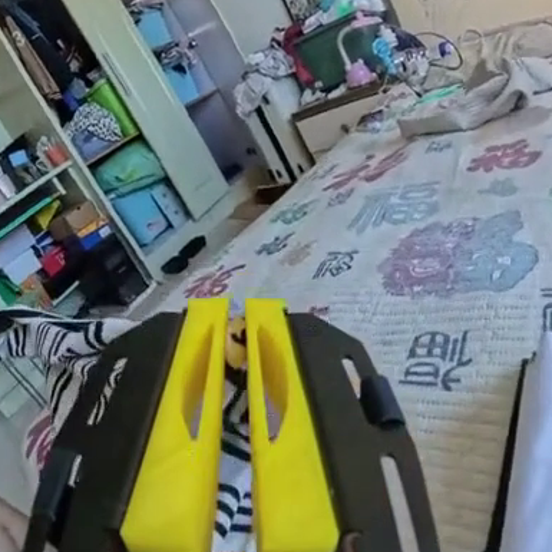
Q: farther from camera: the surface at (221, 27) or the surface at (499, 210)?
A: surface at (221, 27)
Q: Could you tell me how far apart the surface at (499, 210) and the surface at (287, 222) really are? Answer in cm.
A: 40.6
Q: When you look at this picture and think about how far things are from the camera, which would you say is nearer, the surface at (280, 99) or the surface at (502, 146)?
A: surface at (502, 146)
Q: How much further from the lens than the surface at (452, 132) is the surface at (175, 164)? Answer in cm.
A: 156.6
